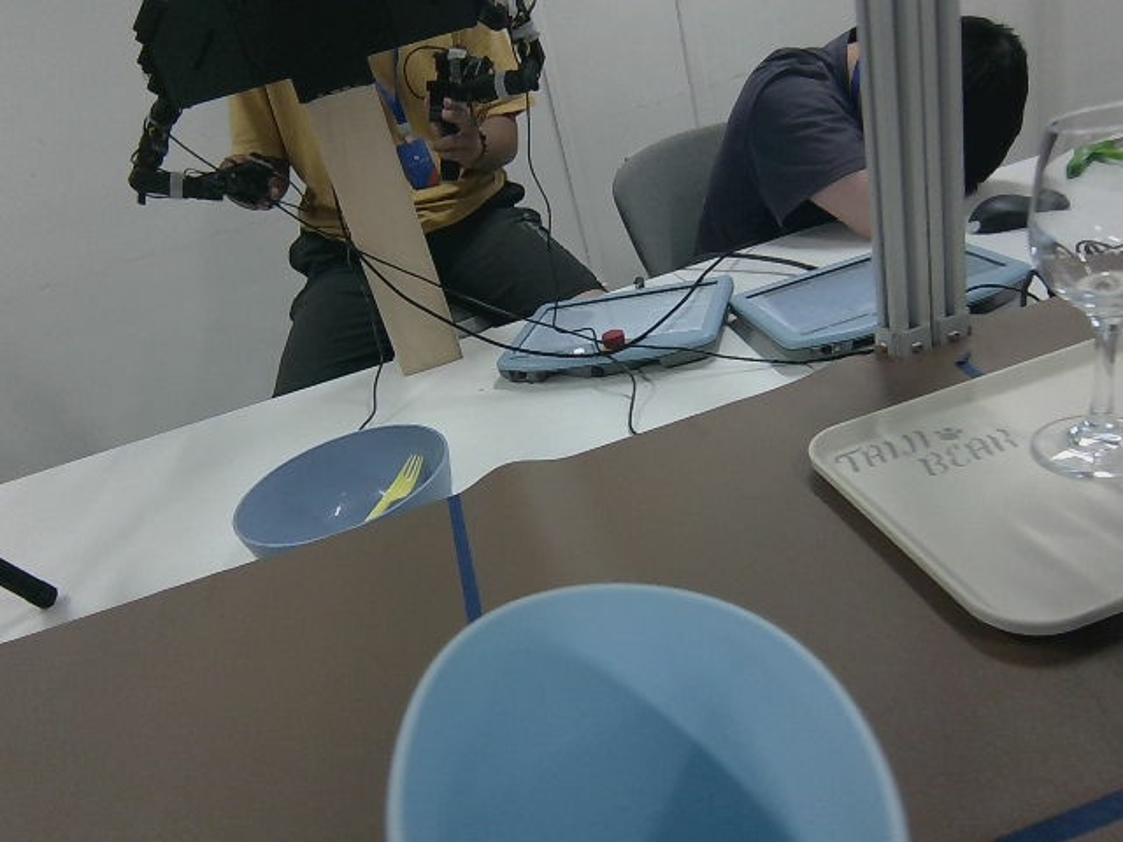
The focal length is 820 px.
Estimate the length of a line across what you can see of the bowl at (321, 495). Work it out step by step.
True span: about 19.4 cm
Opposite edges: (233, 520), (446, 449)
Apparent span = sqrt((446 - 233)^2 + (520 - 449)^2) = 225 px
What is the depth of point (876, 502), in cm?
49.6
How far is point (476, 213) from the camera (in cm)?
156.2
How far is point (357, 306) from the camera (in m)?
1.440
